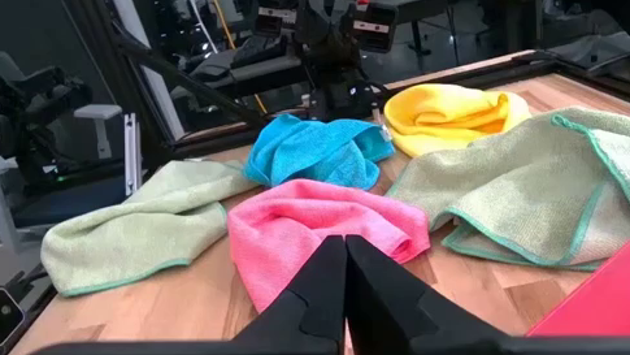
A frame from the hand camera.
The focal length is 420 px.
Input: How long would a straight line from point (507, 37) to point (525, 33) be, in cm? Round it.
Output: It's about 10 cm.
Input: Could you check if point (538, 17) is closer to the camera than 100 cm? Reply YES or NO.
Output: NO
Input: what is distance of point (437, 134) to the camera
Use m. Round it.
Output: I'd estimate 0.56 m.
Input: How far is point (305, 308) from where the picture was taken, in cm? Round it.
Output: About 7 cm.
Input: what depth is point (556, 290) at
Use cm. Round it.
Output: 31 cm from the camera.
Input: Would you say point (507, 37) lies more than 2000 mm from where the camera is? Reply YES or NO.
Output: YES
